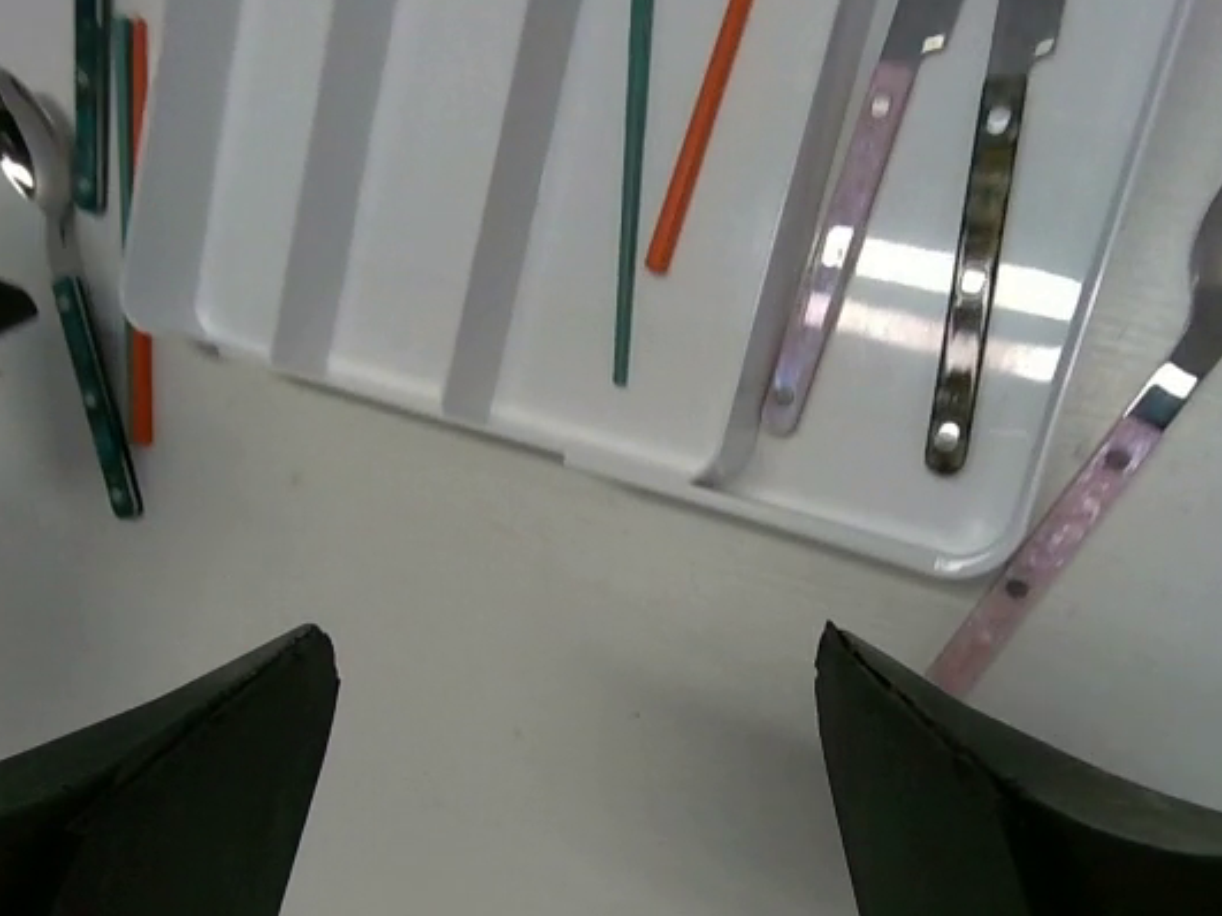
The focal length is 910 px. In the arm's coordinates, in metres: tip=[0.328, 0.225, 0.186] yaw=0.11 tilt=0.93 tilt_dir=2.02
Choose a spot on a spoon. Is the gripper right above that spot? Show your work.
Spoon: pixel (26, 136)
Going straight down, the gripper lands at: (795, 584)
Gap right in the picture ≈ -0.344 m
Gap up in the picture ≈ 0.191 m
Picture right, in the arm's axes = (cos(yaw), sin(yaw)) = (cos(0.11), sin(0.11)) = (0.994, 0.110)
Picture up, in the arm's axes = (-sin(yaw), cos(yaw)) = (-0.110, 0.994)
Move = gap right × picture right + gap up × picture up = -0.344 × (0.994, 0.110) + 0.191 × (-0.110, 0.994) = (-0.363, 0.152) m
Target = tip + move = (0.328, 0.225) + (-0.363, 0.152) = (-0.035, 0.377) m
Distance to move = √((-0.363)² + 0.152²) = 0.394 m
Lined up (within 0.02 m)? 0.394 ≥ 0.02, so no
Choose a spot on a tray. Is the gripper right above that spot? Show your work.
Tray: pixel (373, 212)
Going straight down, the gripper lands at: (795, 584)
Gap right in the picture ≈ -0.167 m
Gap up in the picture ≈ 0.140 m
Picture right, in the arm's axes = (cos(yaw), sin(yaw)) = (cos(0.11), sin(0.11)) = (0.994, 0.110)
Picture up, in the arm's axes = (-sin(yaw), cos(yaw)) = (-0.110, 0.994)
Move = gap right × picture right + gap up × picture up = -0.167 × (0.994, 0.110) + 0.140 × (-0.110, 0.994) = (-0.181, 0.121) m
Target = tip + move = (0.328, 0.225) + (-0.181, 0.121) = (0.147, 0.346) m
Distance to move = √((-0.181)² + 0.121²) = 0.218 m
Lined up (within 0.02 m)? 0.218 ≥ 0.02, so no
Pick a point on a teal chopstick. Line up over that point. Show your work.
Teal chopstick: pixel (640, 33)
Going straight down, the gripper lands at: (795, 584)
Gap right in the picture ≈ -0.052 m
Gap up in the picture ≈ 0.186 m
Picture right, in the arm's axes = (cos(yaw), sin(yaw)) = (cos(0.11), sin(0.11)) = (0.994, 0.110)
Picture up, in the arm's axes = (-sin(yaw), cos(yaw)) = (-0.110, 0.994)
Move = gap right × picture right + gap up × picture up = -0.052 × (0.994, 0.110) + 0.186 × (-0.110, 0.994) = (-0.072, 0.179) m
Target = tip + move = (0.328, 0.225) + (-0.072, 0.179) = (0.256, 0.404) m
Distance to move = √((-0.072)² + 0.179²) = 0.193 m
Already lined up (within 0.02 m)? 0.193 ≥ 0.02, so no
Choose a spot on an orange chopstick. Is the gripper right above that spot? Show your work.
Orange chopstick: pixel (721, 60)
Going straight down, the gripper lands at: (795, 584)
Gap right in the picture ≈ -0.024 m
Gap up in the picture ≈ 0.171 m
Picture right, in the arm's axes = (cos(yaw), sin(yaw)) = (cos(0.11), sin(0.11)) = (0.994, 0.110)
Picture up, in the arm's axes = (-sin(yaw), cos(yaw)) = (-0.110, 0.994)
Move = gap right × picture right + gap up × picture up = -0.024 × (0.994, 0.110) + 0.171 × (-0.110, 0.994) = (-0.043, 0.167) m
Target = tip + move = (0.328, 0.225) + (-0.043, 0.167) = (0.285, 0.392) m
Distance to move = √((-0.043)² + 0.167²) = 0.172 m
Lined up (within 0.02 m)? 0.172 ≥ 0.02, so no
